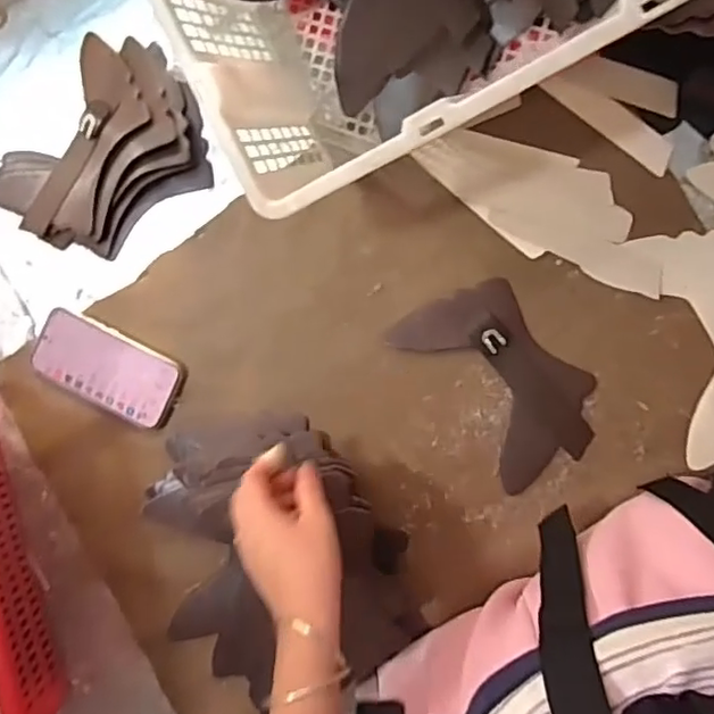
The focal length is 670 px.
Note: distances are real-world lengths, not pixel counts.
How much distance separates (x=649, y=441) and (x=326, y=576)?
33.4 cm

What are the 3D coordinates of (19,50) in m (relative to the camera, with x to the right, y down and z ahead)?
(-0.370, -0.342, 0.719)

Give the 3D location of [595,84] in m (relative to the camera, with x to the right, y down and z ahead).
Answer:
(0.236, -0.269, 0.620)

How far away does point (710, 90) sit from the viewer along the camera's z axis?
0.579m

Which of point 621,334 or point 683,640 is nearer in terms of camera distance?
point 683,640

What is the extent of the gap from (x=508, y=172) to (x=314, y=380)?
0.283 m

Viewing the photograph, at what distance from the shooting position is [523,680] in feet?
1.398

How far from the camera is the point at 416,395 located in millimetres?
678

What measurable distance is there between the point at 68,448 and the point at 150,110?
0.363 m

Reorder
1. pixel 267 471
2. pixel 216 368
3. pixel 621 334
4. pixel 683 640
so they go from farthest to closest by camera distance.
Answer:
pixel 216 368, pixel 621 334, pixel 267 471, pixel 683 640

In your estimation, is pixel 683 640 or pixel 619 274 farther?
pixel 619 274

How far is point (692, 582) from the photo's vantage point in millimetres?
455

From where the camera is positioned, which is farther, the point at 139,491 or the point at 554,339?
the point at 139,491

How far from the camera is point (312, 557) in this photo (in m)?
0.505

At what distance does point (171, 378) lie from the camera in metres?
0.714

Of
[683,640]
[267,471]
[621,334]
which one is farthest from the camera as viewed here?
[621,334]

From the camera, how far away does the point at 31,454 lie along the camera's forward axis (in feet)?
2.470

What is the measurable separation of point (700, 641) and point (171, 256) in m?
0.558

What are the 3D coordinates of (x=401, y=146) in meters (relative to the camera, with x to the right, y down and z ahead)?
(0.034, -0.156, 0.472)

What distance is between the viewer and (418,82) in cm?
59.5

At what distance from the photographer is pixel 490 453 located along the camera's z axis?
0.668 meters

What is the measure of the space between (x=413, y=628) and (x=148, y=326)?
395 mm

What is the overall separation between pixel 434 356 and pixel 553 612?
26.9 cm
